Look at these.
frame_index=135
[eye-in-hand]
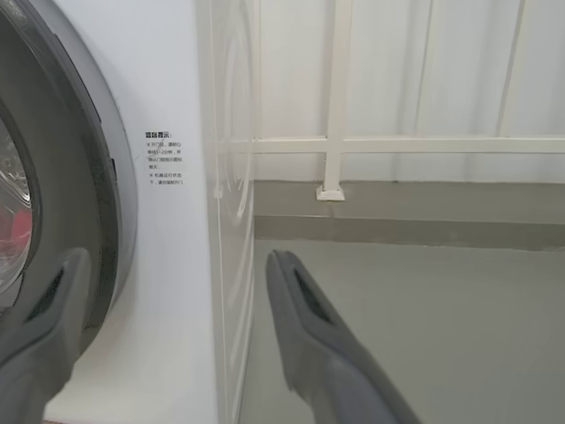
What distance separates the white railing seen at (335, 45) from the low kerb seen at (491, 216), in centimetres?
distance from the white railing seen at (335, 45) to the low kerb seen at (491, 216) is roughly 60 centimeters
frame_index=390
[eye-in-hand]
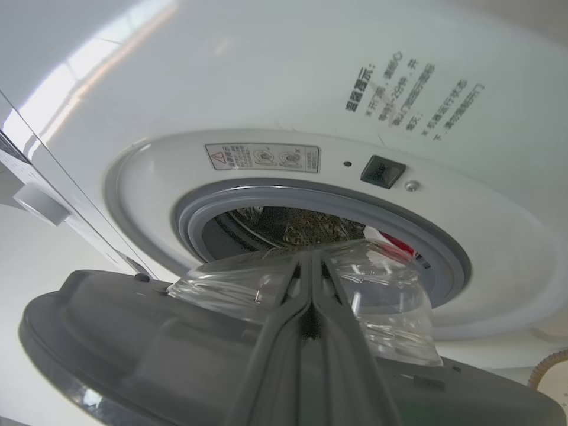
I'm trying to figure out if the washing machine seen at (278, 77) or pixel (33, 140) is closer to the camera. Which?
Of the washing machine seen at (278, 77) and pixel (33, 140), the one in front from the camera's view is the washing machine seen at (278, 77).
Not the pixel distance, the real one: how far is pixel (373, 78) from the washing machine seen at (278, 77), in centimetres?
Straight-line distance, pixel (373, 78) to the washing machine seen at (278, 77): 4 centimeters.
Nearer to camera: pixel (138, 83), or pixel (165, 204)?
Between pixel (138, 83) and pixel (165, 204), the one more in the foreground is pixel (138, 83).
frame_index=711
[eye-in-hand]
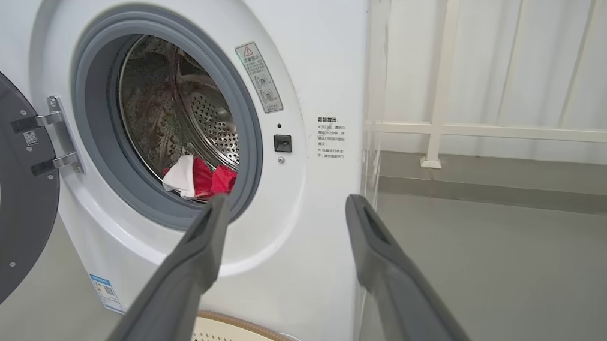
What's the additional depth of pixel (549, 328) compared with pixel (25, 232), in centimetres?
From the camera, pixel (549, 328) is more distant than pixel (25, 232) by 23 centimeters.
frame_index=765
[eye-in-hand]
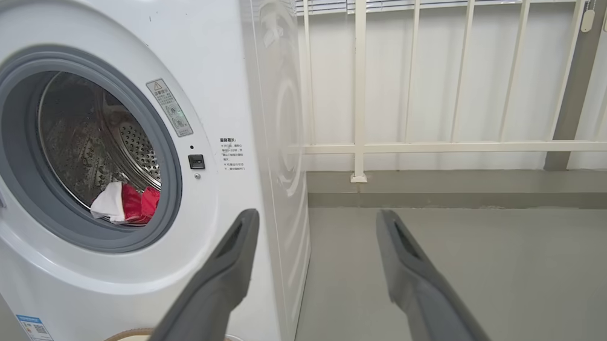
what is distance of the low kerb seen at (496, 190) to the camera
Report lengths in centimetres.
In camera coordinates, the low kerb seen at (496, 190) has a depth of 123 centimeters.
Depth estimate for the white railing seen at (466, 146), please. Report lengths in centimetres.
The distance from the camera to the white railing seen at (466, 146) comes out to 134 centimeters.
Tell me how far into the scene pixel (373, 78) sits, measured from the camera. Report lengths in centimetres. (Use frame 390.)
Along the camera's viewing axis, pixel (373, 78) is 12 centimeters out.
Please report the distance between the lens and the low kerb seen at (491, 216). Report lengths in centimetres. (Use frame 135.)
From where the picture was taken, the low kerb seen at (491, 216) is about 132 centimeters away.
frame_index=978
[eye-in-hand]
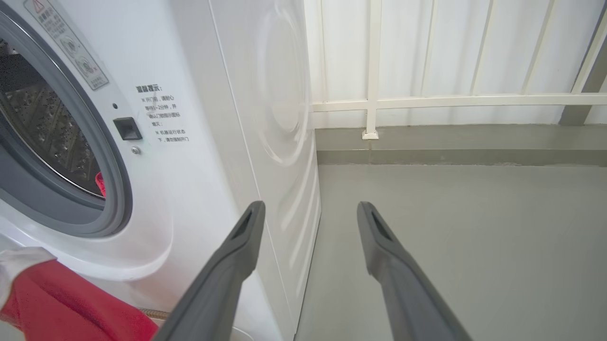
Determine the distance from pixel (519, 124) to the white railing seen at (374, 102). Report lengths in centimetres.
distance from pixel (519, 124) to the white railing seen at (374, 102) is roughly 72 centimeters
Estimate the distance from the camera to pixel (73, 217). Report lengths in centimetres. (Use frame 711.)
In camera coordinates, pixel (73, 217) has a depth of 56 centimeters.
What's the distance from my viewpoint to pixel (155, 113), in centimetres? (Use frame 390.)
Pixel (155, 113) appears at a camera distance of 18 centimeters.
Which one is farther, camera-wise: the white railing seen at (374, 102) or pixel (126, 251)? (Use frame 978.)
Comparing how far the white railing seen at (374, 102) and pixel (126, 251) are from the camera, the farther is the white railing seen at (374, 102).
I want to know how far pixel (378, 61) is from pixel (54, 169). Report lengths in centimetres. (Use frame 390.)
The actual distance between pixel (378, 61) and pixel (54, 169) is close to 30 centimeters.
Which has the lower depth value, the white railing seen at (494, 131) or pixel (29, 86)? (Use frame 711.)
Between the white railing seen at (494, 131) and pixel (29, 86), the one that comes first in depth is pixel (29, 86).
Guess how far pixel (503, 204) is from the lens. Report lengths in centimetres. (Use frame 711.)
From the lens, pixel (503, 204) is about 114 centimeters away.
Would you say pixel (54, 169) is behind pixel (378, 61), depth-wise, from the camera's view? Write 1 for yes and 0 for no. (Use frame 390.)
1
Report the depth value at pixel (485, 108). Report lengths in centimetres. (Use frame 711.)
The camera depth at pixel (485, 108) is 125 centimeters.
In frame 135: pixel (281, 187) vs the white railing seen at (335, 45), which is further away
In terms of distance to the camera, between pixel (281, 187) and the white railing seen at (335, 45) the larger belongs to pixel (281, 187).
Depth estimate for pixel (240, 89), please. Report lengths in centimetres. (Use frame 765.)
Pixel (240, 89) has a depth from the camera of 39 centimeters.
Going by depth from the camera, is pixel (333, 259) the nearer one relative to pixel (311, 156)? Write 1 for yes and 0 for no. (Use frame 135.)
1
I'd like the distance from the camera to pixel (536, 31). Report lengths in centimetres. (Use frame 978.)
The camera sees pixel (536, 31) at a depth of 85 centimeters.
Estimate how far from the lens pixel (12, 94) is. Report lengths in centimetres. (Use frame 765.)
The distance between the lens and pixel (12, 94) is 47 centimeters.
